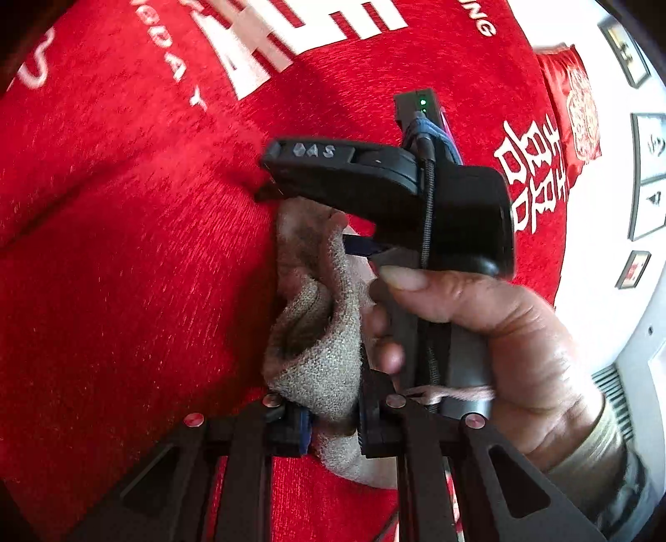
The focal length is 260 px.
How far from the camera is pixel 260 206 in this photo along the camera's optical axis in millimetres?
179

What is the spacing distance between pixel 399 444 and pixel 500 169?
0.464 metres

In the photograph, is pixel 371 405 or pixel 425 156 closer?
pixel 371 405

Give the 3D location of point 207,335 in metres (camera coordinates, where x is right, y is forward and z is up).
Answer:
(-0.054, 0.097, -0.021)

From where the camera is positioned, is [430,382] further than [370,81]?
No

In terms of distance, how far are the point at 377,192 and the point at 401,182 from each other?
1.5 centimetres

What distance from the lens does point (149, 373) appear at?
0.225 feet

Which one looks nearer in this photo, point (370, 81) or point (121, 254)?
point (121, 254)

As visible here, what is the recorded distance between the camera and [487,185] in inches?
3.17

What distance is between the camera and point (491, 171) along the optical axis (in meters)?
0.082

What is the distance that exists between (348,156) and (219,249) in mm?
80

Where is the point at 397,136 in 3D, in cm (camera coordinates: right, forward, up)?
(8.1, 29.2, 19.6)

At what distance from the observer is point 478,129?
316mm

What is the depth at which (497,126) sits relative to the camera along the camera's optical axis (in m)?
0.316

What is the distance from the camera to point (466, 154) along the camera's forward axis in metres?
0.328

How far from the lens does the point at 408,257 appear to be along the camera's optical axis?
0.400ft

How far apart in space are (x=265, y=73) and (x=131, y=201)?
28.3cm
